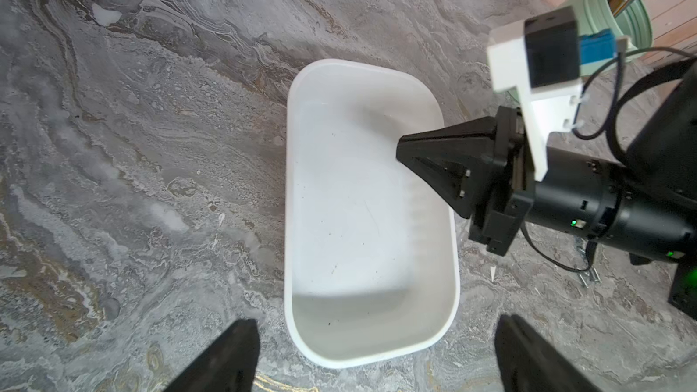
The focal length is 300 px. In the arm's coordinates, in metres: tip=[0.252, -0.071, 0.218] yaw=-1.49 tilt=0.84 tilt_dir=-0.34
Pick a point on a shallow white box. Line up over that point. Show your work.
Shallow white box: at (371, 251)
Spot straight below the gripper: (285, 276)
Error right in the picture ≈ 0.085 m
Error up in the picture ≈ 0.020 m
Picture right, in the arm's axes = (cos(yaw), sin(yaw)) = (cos(-1.49), sin(-1.49)) = (0.081, -0.997)
Picture up, in the arm's axes = (-sin(yaw), cos(yaw)) = (0.997, 0.081)
Move = error right · picture right + error up · picture up = 0.085 · (0.081, -0.997) + 0.020 · (0.997, 0.081) = (0.027, -0.083) m
New position = tip + move = (0.252, -0.071) + (0.027, -0.083) = (0.279, -0.154) m
Distance to move = √(0.027² + (-0.083)²) = 0.087 m
Lined up before moving (within 0.02 m)? 0.087 ≥ 0.02, so no
